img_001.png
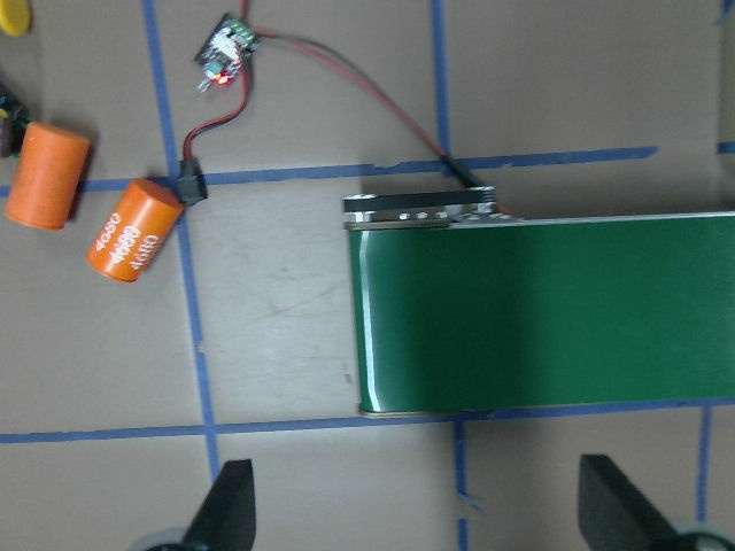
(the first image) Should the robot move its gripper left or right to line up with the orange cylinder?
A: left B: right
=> A
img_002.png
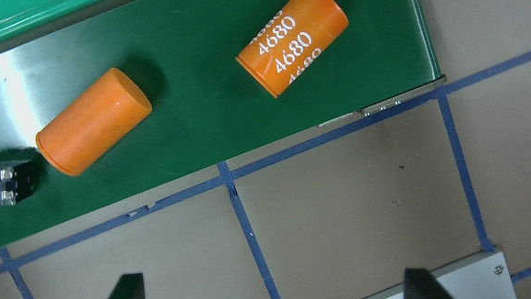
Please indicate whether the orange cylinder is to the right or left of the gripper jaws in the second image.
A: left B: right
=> A
